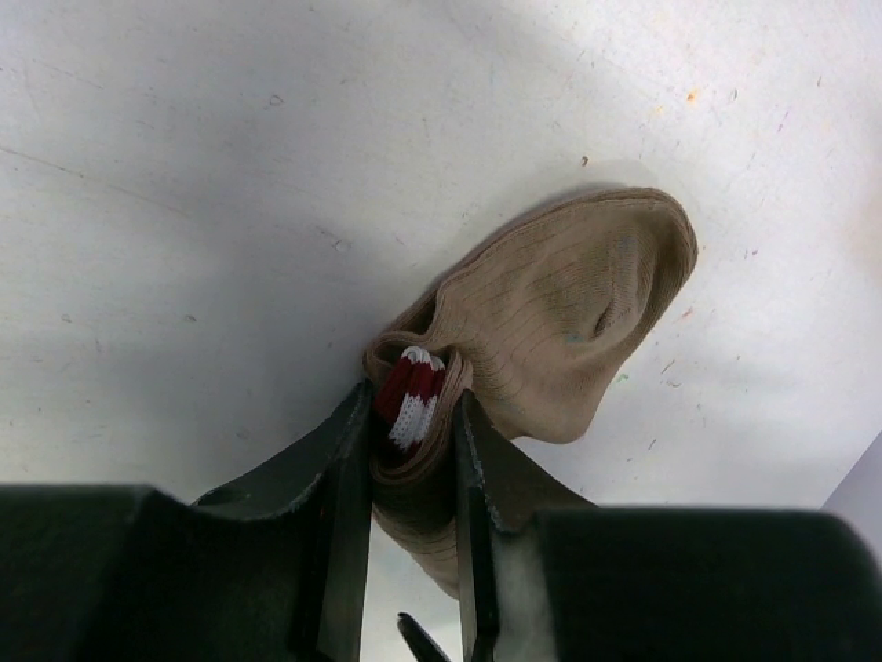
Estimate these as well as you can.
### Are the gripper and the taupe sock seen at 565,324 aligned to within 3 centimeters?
No

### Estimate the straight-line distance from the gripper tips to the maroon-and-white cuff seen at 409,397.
~1.6 centimeters

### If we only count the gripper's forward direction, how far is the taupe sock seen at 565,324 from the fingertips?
~3.0 centimeters

